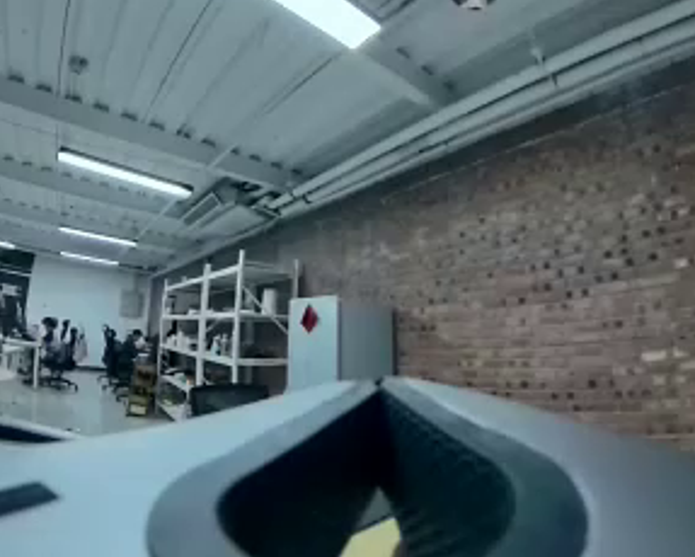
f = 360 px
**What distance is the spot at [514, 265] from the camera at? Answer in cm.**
approximately 196 cm

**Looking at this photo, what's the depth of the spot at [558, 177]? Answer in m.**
approximately 1.77 m

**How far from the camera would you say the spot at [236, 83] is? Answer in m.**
approximately 2.14 m

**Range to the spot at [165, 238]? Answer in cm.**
approximately 504 cm

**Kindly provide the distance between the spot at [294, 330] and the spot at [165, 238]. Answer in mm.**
approximately 3546 mm

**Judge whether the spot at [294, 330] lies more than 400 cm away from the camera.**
no

